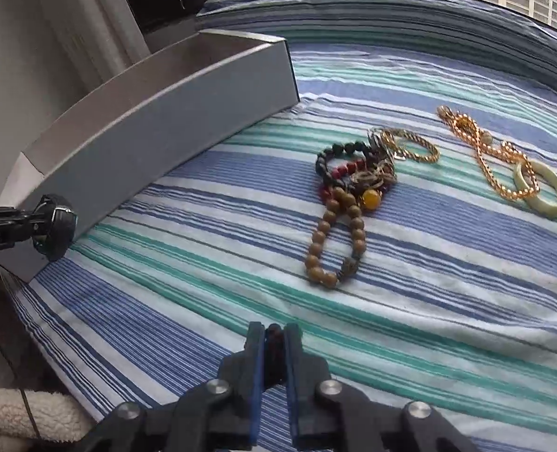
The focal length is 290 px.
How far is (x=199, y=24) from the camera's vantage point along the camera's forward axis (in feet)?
2.141

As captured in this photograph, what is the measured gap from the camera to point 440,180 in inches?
10.14

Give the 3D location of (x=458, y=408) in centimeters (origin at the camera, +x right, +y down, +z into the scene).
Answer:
(12.4, 11.9, 13.7)

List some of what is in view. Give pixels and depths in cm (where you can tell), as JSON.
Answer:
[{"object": "watch", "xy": [63, 223], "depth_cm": 19.4}, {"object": "dark beaded string", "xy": [275, 331]}, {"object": "gold bracelet", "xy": [415, 148]}, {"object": "wooden bead bracelet", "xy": [333, 239]}, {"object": "jade bangle", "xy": [551, 195]}, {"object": "gold chain", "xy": [487, 155]}]

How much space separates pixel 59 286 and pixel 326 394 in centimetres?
36.3

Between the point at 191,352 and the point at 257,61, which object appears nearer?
the point at 191,352

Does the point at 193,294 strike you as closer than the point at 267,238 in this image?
Yes

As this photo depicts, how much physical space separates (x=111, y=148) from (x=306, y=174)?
226mm

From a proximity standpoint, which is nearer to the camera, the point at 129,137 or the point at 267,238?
the point at 267,238

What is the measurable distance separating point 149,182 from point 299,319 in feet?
0.869

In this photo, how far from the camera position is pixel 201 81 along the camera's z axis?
0.985 ft

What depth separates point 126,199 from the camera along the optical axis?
34.2cm

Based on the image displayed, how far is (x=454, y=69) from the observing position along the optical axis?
0.406 m

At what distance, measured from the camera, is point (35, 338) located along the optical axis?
9.42 inches

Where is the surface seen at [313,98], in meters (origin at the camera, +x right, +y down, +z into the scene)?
(0.052, -0.188, 0.393)

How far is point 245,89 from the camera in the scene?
1.105 ft

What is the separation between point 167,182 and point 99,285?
152 mm

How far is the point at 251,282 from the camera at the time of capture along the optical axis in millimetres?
231
